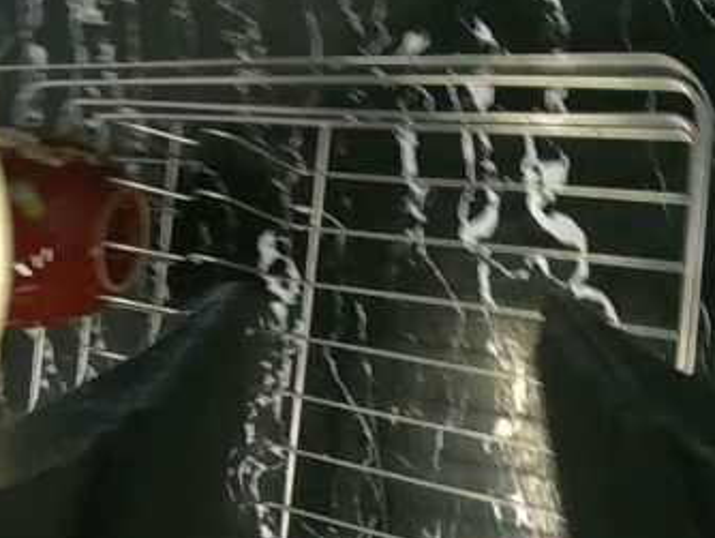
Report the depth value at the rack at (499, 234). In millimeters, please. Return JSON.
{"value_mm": 428}
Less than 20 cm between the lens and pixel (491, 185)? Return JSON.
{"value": false}
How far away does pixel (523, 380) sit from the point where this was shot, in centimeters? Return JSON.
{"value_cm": 42.1}
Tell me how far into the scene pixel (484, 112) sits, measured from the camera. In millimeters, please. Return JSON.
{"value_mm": 432}
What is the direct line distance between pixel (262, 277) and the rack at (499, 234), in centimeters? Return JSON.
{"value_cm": 15.2}
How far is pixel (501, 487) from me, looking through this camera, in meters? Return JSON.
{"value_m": 0.428}
